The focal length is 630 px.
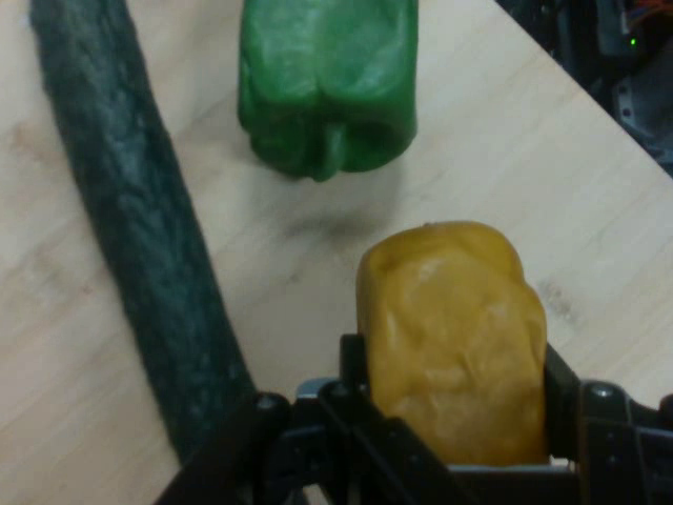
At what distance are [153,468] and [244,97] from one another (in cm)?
14.4

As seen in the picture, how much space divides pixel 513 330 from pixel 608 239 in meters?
0.13

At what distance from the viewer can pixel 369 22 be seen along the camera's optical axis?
21.5 centimetres

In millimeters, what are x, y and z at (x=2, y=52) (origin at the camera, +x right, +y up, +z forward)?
(-145, 87, 278)

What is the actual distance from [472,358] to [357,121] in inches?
4.13

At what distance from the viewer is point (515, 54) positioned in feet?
0.92

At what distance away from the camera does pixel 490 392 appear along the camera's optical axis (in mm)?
147

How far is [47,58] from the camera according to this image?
249 millimetres

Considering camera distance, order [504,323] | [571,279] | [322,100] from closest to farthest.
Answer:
[504,323] → [322,100] → [571,279]

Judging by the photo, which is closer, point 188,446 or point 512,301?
point 512,301

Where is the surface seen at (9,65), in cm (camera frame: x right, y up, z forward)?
(-14.1, 8.1, 27.7)

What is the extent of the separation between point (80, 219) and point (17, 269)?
32 mm

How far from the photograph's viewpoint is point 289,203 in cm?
26.6

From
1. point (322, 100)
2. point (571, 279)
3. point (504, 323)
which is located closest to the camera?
point (504, 323)

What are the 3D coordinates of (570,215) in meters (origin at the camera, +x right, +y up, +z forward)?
(0.097, 0.015, 0.266)

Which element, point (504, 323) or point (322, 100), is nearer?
point (504, 323)

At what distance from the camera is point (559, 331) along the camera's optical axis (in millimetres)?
257

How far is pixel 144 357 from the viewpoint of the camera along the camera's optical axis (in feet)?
0.78

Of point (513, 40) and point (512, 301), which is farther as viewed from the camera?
point (513, 40)

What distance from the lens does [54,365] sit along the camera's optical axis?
0.25 meters

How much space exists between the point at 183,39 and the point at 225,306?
120 mm

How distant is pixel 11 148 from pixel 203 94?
0.273 ft

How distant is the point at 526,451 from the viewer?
0.14 m
